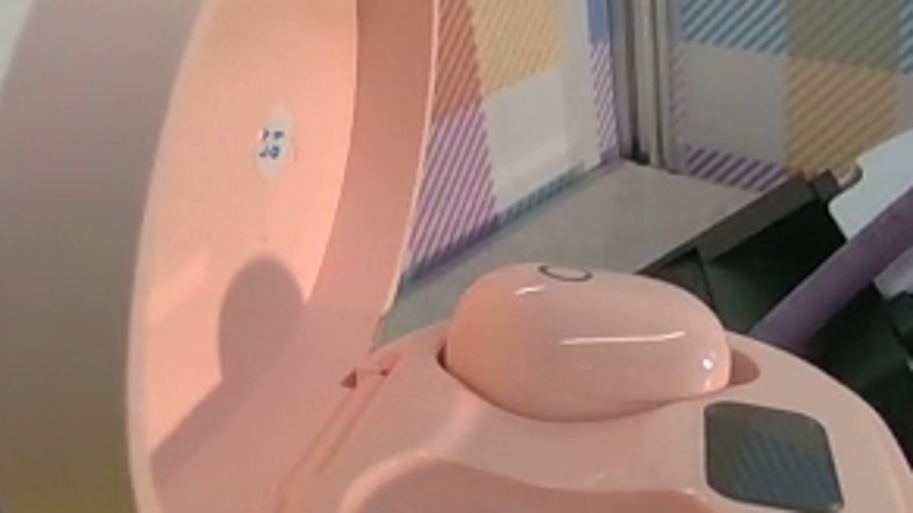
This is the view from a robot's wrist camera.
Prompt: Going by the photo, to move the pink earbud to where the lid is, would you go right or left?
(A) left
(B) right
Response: (A)

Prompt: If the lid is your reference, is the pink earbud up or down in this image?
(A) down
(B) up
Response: (A)

